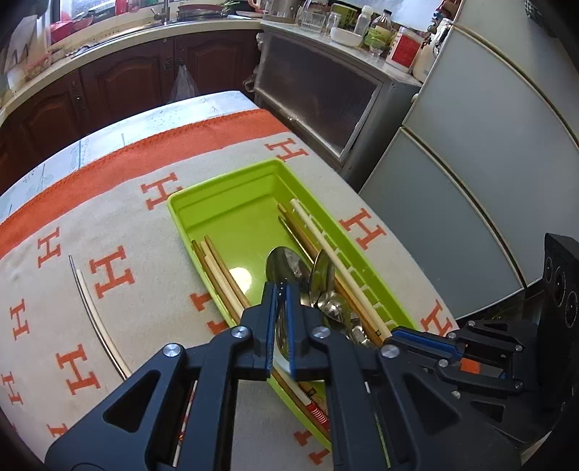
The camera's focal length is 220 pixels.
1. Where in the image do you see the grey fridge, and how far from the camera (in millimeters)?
[470, 180], 377 mm
